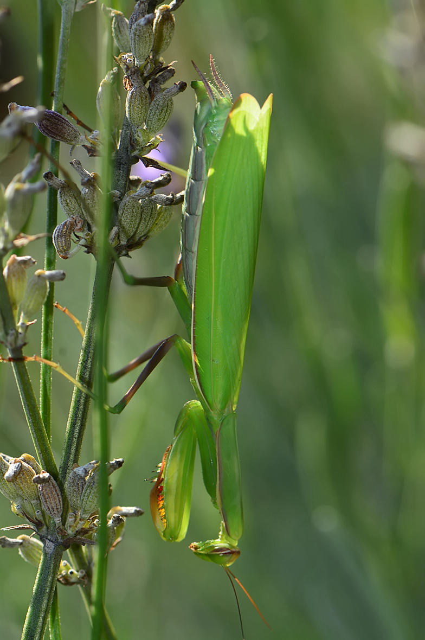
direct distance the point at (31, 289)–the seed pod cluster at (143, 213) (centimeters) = 2
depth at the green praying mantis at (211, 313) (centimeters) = 13
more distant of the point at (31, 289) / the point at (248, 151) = point at (248, 151)
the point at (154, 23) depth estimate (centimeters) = 10
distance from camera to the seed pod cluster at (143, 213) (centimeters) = 10
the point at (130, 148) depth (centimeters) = 10
